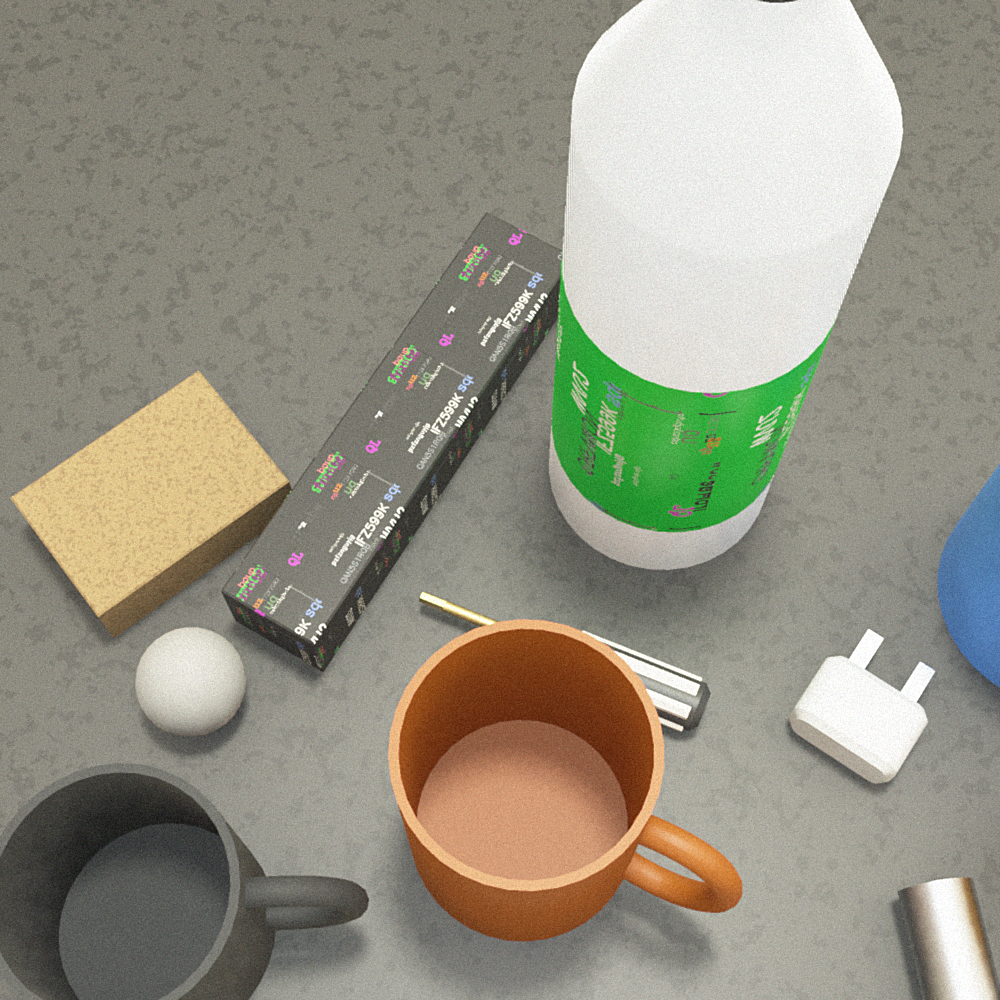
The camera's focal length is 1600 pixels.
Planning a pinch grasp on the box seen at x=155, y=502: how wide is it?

8.6 centimeters

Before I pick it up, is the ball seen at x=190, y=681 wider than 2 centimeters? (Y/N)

Y

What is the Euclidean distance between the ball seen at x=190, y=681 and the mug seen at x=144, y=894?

7.9 centimeters

